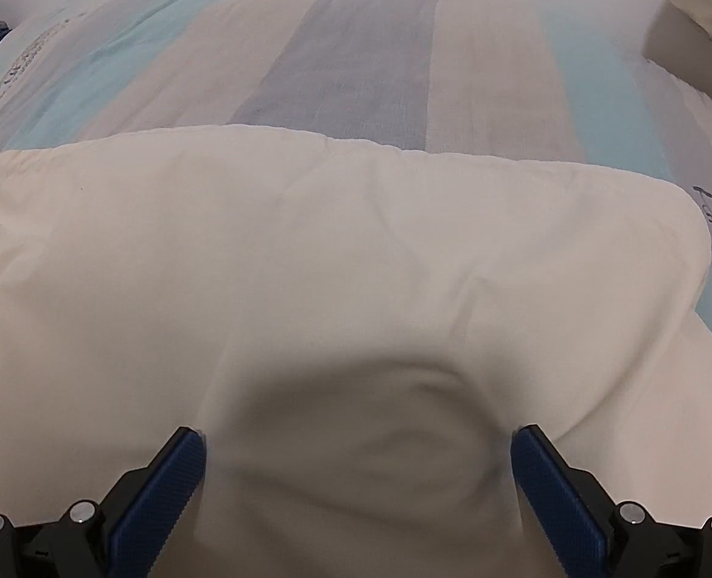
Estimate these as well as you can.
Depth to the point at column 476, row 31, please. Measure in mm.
361
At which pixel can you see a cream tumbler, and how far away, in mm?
Not in frame.
